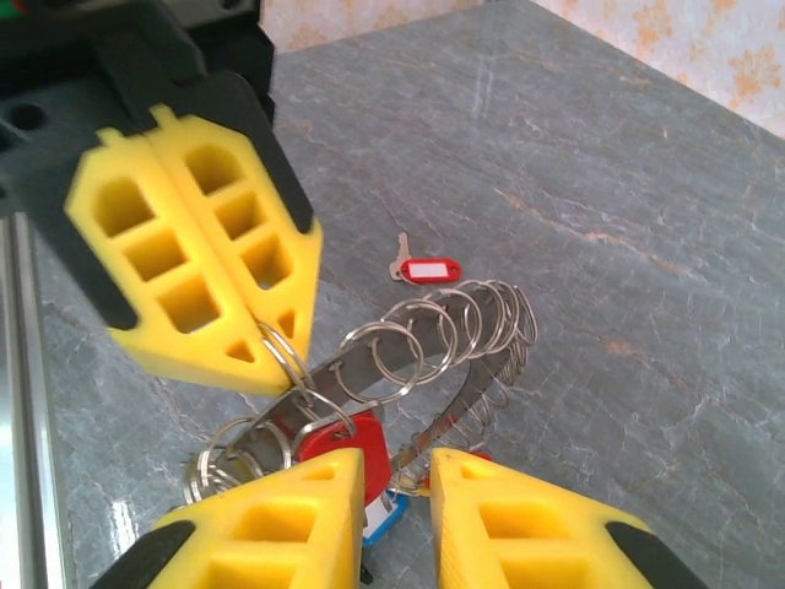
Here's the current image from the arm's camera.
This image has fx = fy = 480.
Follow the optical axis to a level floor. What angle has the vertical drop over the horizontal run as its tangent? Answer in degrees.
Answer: 52
